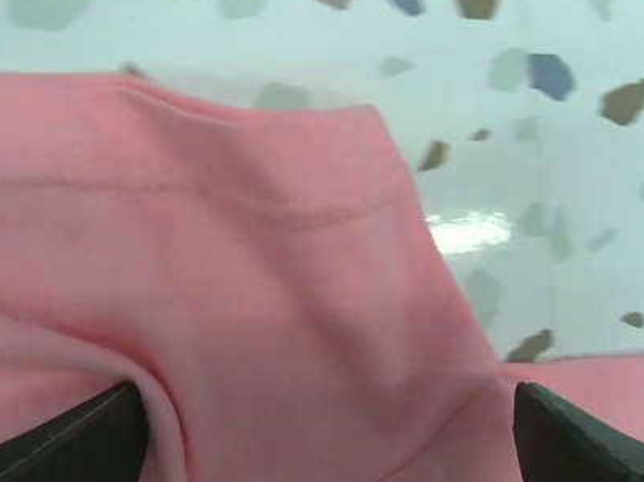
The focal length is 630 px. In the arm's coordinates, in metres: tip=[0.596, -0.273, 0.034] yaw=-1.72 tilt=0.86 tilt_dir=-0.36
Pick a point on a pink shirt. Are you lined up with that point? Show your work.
Pink shirt: at (273, 334)
Going straight down, the gripper lands at: (320, 387)
Error right in the image ≈ -0.011 m
Error up in the image ≈ 0.013 m
Image right, in the arm's axes = (cos(yaw), sin(yaw)) = (cos(-1.72), sin(-1.72)) = (-0.149, -0.989)
Image up, in the arm's axes = (-sin(yaw), cos(yaw)) = (0.989, -0.149)
Move = error right · image right + error up · image up = -0.011 · (-0.149, -0.989) + 0.013 · (0.989, -0.149) = (0.014, 0.009) m
Target = tip + move = (0.596, -0.273) + (0.014, 0.009) = (0.610, -0.264) m
Distance to move = √(0.014² + 0.009²) = 0.017 m
Lined up (within 0.02 m)? 0.017 < 0.02, so yes
